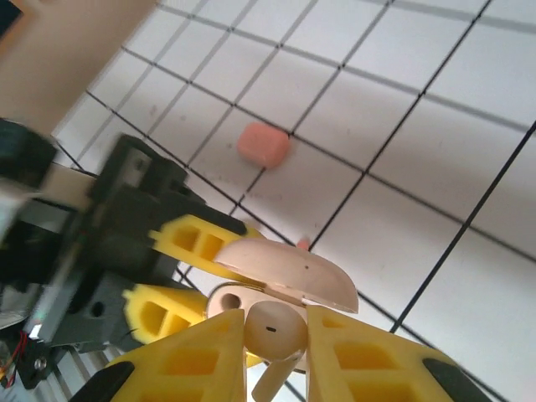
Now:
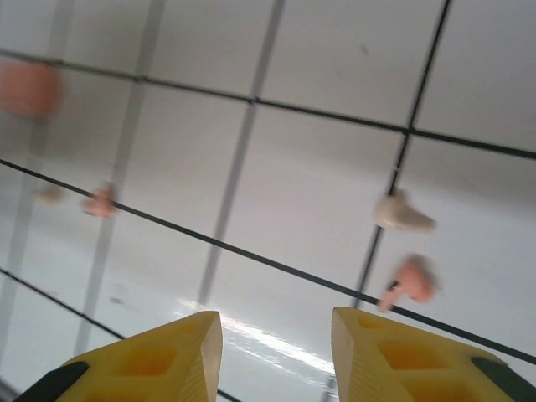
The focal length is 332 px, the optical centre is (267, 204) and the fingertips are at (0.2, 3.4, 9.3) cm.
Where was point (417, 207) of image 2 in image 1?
out of view
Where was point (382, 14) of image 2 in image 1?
out of view
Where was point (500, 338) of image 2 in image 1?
out of view
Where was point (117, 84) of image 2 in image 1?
[345, 169]
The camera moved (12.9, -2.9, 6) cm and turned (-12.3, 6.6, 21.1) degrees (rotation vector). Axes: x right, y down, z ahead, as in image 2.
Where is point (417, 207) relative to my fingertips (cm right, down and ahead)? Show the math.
In image 1: out of view, so can't triangulate
Depth ≈ 18.5 cm
Right of the camera = (x − centre x) × depth / focal length = (417 − 267) × 18.5 / 332 = 8.4 cm
Down from the camera = (y − centre y) × depth / focal length = (207 − 204) × 18.5 / 332 = 0.2 cm
Offset = (right, down, depth) − fingertips = (8.4, 0.2, 18.5) − (0.2, 3.4, 9.3) = (8.2, -3.2, 9.2) cm
Between the fingers? no
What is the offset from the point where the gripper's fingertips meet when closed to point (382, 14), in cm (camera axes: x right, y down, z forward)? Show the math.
In image 1: out of view, so can't triangulate
Depth ≈ 19.2 cm
Right of the camera = (x − centre x) × depth / focal length = (382 − 267) × 19.2 / 332 = 6.7 cm
Down from the camera = (y − centre y) × depth / focal length = (14 − 204) × 19.2 / 332 = -11.0 cm
Offset = (right, down, depth) − fingertips = (6.7, -11.0, 19.2) − (0.2, 3.4, 9.3) = (6.5, -14.4, 9.9) cm
Between the fingers? no
